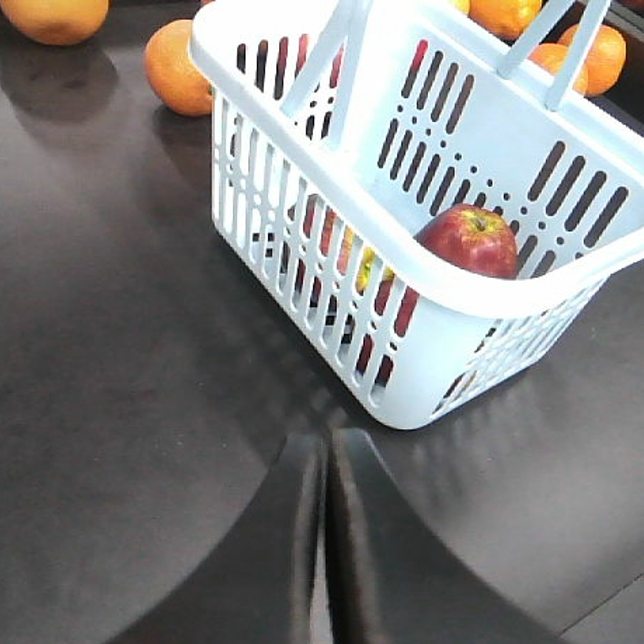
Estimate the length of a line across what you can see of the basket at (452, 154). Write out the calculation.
True size ≈ 24.9 cm
Edges: (235, 250), (582, 97)
Apparent size = √((582 − 235)² + (250 − 97)²) = 379 px
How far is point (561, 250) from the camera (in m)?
0.470
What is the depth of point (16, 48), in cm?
66.0
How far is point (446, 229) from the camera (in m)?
0.463
